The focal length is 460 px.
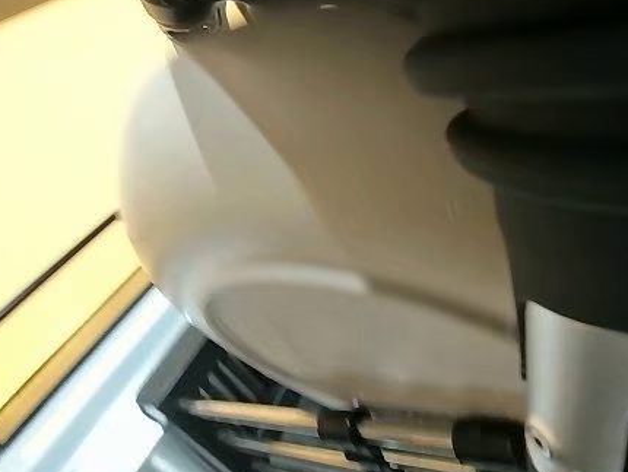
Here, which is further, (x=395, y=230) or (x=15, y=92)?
(x=15, y=92)

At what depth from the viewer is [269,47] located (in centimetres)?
8.9

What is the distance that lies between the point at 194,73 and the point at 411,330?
78mm

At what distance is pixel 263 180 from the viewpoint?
100 millimetres

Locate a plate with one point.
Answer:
(275, 288)

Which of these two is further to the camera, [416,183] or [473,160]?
[416,183]

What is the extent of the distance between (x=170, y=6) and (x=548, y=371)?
3.83 inches

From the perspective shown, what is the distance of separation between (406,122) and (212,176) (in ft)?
0.144

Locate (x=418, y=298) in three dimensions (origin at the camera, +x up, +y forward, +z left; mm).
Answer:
(-14, 104, -24)

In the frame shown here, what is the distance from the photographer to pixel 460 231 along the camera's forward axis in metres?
0.093

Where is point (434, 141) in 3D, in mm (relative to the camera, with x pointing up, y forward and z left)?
(18, 87, -23)

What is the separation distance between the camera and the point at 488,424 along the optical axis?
0.442 ft

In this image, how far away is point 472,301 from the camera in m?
0.101

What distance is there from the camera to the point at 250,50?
91 mm

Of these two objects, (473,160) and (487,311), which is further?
(487,311)

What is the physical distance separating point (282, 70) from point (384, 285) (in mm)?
51

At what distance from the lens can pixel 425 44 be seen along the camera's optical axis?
0.061 m

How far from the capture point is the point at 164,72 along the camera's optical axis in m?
0.100
